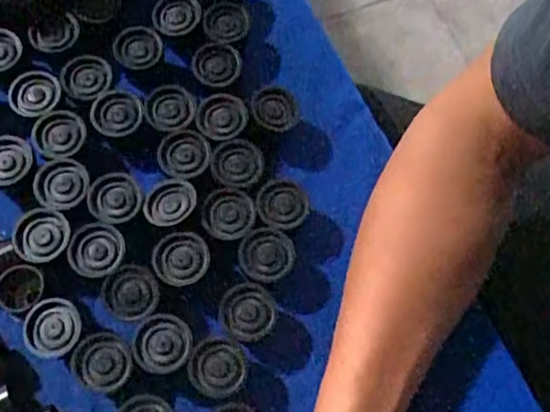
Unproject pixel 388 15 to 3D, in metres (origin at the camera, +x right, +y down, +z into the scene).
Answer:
(0.249, -0.417, 1.361)

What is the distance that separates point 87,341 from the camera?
0.366 metres

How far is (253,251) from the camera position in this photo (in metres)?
0.393

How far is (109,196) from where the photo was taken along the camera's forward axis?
396 mm

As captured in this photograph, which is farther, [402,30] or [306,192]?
[402,30]

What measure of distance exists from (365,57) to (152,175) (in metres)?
0.986

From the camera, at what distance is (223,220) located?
0.399 metres

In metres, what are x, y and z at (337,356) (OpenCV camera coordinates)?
(0.036, 0.086, 0.354)

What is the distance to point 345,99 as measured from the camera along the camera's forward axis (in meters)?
0.457

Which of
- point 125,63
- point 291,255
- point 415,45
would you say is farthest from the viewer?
point 415,45

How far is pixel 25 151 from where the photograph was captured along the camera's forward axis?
15.84 inches

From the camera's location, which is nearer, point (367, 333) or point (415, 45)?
point (367, 333)

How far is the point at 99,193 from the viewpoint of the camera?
394mm

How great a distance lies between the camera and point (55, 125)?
40.8cm

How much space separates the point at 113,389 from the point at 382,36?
3.697 ft

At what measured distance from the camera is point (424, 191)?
15.12 inches

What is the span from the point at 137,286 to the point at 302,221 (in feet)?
0.369

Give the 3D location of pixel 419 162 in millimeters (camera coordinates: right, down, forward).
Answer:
(92, -28, 393)

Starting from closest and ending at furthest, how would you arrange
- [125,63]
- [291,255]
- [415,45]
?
1. [291,255]
2. [125,63]
3. [415,45]

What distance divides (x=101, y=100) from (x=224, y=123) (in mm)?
85

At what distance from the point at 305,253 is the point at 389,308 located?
67mm

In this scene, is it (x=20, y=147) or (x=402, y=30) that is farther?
(x=402, y=30)

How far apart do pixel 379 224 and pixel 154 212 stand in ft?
0.469
